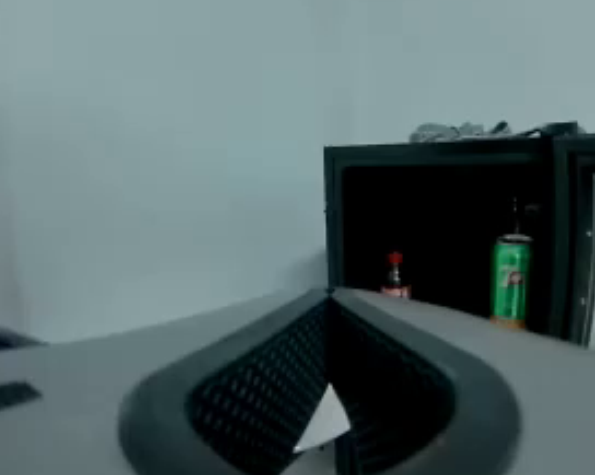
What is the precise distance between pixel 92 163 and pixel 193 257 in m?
0.275

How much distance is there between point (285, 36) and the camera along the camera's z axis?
2.437ft

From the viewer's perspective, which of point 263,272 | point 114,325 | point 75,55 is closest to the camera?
point 75,55

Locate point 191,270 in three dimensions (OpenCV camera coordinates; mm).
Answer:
(-222, 74, 710)

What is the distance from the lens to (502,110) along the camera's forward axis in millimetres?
603

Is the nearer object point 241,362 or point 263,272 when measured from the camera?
point 241,362

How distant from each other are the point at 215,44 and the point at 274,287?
60.3 cm

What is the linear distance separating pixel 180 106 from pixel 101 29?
212 mm

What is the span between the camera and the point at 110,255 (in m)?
0.594

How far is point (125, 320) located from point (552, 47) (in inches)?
40.50

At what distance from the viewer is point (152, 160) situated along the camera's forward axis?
608mm

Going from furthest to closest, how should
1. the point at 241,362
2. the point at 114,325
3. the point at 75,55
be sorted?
the point at 114,325, the point at 75,55, the point at 241,362

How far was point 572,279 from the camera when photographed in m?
0.316

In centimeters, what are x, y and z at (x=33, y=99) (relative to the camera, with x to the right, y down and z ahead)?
(-44.9, -19.6, 44.9)

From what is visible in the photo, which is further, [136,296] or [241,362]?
[136,296]

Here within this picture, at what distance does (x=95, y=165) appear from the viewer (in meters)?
0.542

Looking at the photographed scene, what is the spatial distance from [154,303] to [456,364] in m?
0.687

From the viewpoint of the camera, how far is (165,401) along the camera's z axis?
0.061 metres

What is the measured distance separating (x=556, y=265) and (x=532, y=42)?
521 mm

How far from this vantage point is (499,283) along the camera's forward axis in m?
0.446

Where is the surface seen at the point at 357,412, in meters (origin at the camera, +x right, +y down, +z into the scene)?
(0.019, 0.059, 0.110)

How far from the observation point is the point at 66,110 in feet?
1.603

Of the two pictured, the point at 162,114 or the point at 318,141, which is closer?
the point at 162,114
